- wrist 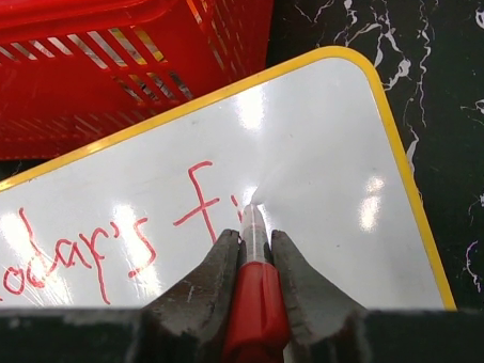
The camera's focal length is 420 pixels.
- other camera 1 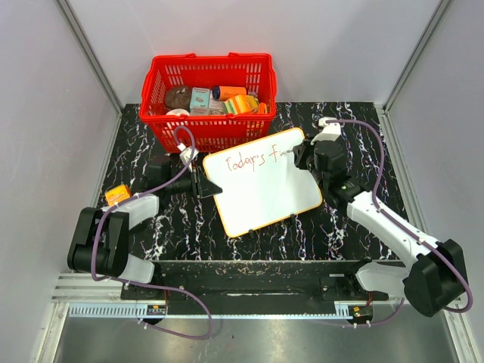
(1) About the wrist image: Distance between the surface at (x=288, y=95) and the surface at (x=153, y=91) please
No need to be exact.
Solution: About 128 millimetres
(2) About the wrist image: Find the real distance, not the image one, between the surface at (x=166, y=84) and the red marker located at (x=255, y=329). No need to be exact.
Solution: About 246 millimetres
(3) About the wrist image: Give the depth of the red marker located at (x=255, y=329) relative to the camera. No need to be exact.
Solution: About 78 millimetres
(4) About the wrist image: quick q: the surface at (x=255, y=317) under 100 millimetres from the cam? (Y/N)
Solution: Y
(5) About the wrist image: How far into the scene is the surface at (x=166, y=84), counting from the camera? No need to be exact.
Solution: About 298 millimetres
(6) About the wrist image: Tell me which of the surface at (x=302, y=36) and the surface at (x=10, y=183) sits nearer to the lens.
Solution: The surface at (x=10, y=183)
